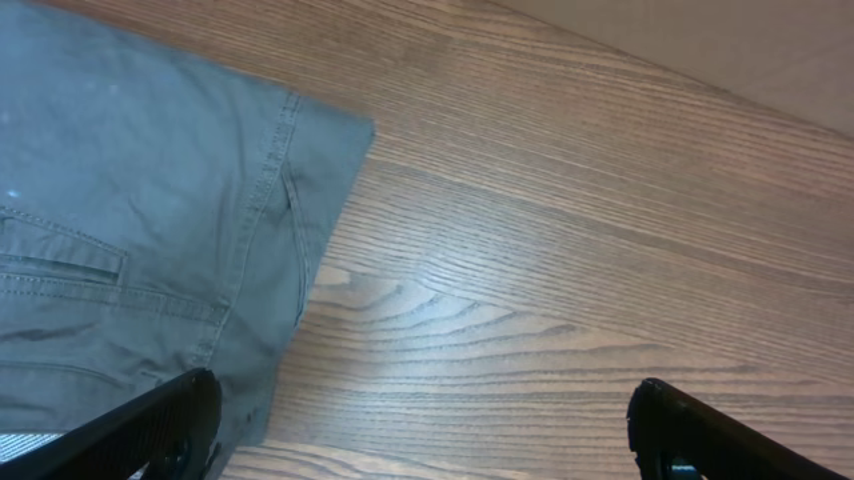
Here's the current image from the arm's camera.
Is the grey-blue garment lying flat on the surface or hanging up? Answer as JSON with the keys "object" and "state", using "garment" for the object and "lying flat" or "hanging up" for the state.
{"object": "garment", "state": "lying flat"}

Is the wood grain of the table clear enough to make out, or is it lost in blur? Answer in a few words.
Clear enough to make out

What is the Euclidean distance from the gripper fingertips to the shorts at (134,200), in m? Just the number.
0.244

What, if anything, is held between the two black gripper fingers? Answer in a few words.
Nothing

